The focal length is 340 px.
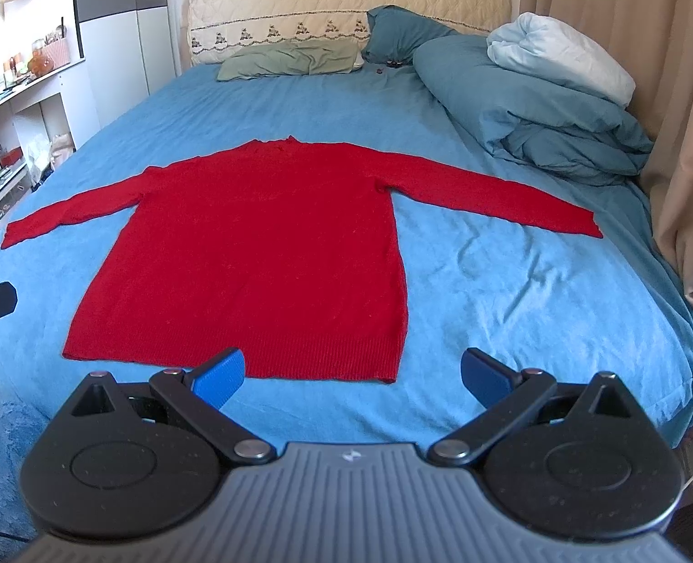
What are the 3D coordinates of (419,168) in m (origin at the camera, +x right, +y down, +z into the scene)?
(0.139, -0.217, 0.614)

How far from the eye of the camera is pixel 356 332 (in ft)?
1.192

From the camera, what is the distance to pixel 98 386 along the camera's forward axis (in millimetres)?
73

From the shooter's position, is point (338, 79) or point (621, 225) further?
point (338, 79)

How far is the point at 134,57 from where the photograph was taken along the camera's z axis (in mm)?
1272

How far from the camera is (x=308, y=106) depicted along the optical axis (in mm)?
891

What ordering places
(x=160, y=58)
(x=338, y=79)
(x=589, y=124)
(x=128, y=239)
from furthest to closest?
(x=160, y=58), (x=338, y=79), (x=589, y=124), (x=128, y=239)

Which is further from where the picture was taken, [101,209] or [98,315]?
[101,209]

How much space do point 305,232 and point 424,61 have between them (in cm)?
81.7

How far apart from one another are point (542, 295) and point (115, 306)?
57.6 cm

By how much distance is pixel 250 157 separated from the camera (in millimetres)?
647

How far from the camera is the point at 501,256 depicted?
0.456 metres

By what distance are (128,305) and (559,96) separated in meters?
0.932

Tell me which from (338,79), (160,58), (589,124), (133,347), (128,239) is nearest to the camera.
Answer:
(133,347)

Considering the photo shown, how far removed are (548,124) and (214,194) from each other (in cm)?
72.2

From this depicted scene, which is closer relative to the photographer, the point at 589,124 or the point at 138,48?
the point at 589,124

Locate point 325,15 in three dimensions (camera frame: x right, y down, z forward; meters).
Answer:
(-0.116, -1.364, 1.346)

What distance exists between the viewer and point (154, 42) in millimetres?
1317

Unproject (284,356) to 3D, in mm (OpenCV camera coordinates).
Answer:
(-64, 77, 341)

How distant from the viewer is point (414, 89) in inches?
41.11

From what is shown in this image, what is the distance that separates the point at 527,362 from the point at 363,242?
0.868ft

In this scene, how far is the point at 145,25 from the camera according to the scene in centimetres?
123.7

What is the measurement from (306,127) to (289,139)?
0.312 ft
